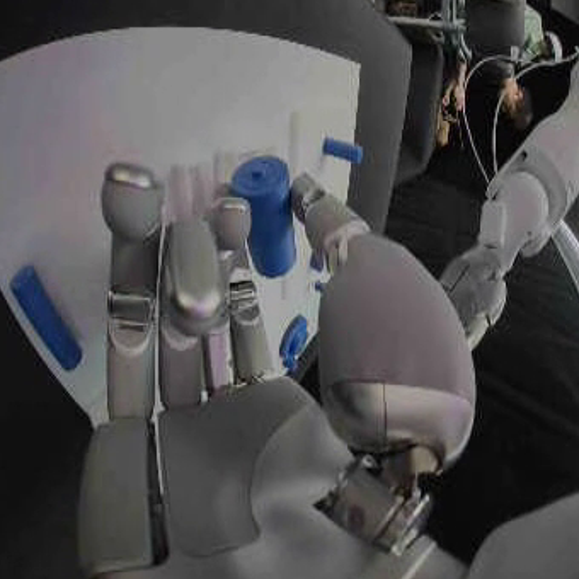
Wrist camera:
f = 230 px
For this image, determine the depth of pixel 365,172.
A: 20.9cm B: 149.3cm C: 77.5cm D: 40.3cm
D
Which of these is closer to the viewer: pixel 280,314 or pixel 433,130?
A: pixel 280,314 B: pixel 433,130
A
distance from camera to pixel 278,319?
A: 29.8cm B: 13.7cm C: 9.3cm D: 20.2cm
A
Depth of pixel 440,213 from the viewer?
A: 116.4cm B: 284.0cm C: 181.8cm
C
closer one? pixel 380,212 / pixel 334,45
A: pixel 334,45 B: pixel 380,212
A
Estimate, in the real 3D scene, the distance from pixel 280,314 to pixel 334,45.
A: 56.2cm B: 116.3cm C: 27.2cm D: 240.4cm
C
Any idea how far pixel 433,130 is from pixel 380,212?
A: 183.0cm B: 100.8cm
B
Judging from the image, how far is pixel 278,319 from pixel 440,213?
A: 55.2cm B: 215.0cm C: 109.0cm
B
